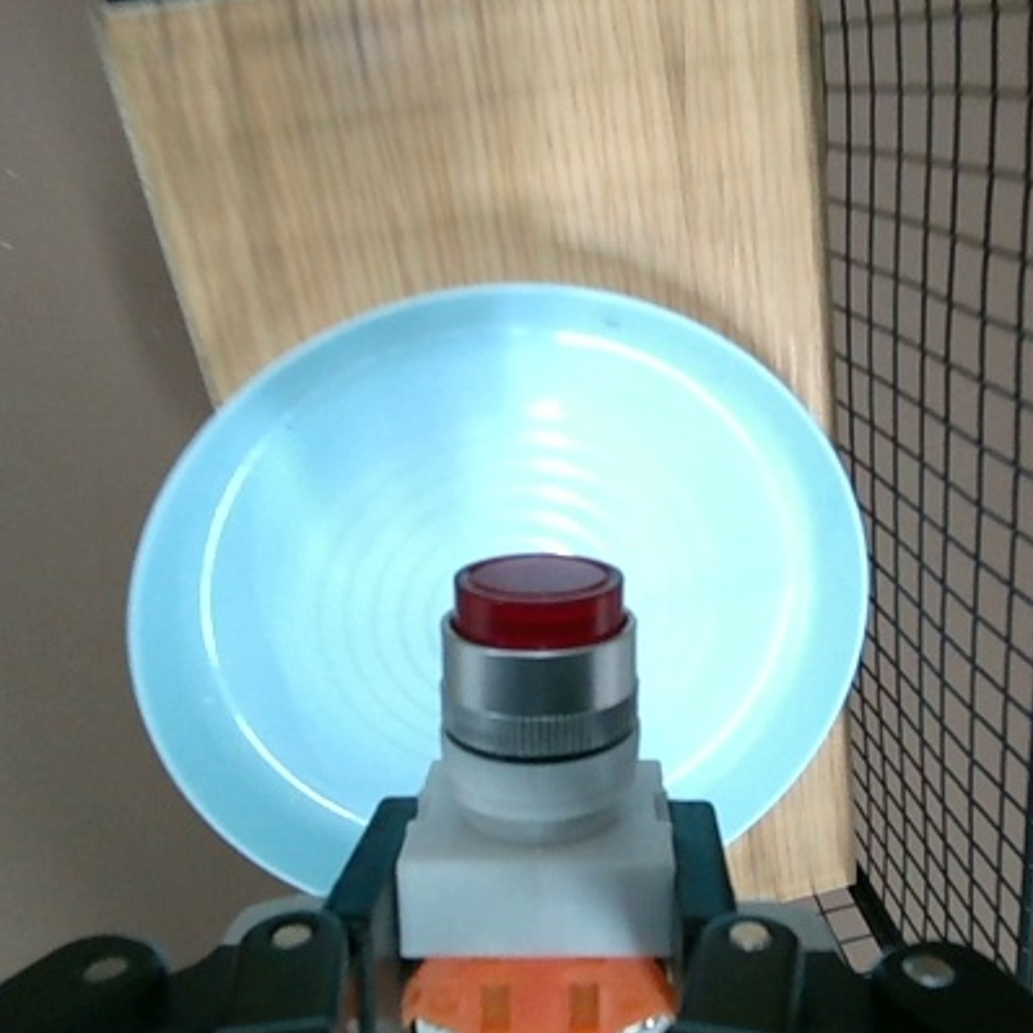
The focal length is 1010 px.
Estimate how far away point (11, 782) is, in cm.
43.9
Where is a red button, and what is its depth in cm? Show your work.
Pixel: (538, 603)
Edges: (458, 602), (621, 602)
Apparent size = 621 - 458 = 163 px
Physical size ≈ 2.2 cm
Depth = focal length × physical size / apparent size = 1010 × 2.2 / 163 = 13.6 cm
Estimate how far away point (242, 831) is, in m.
0.263
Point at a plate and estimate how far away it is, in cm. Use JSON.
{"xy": [452, 429], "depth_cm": 24.7}
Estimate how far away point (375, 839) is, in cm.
14.5
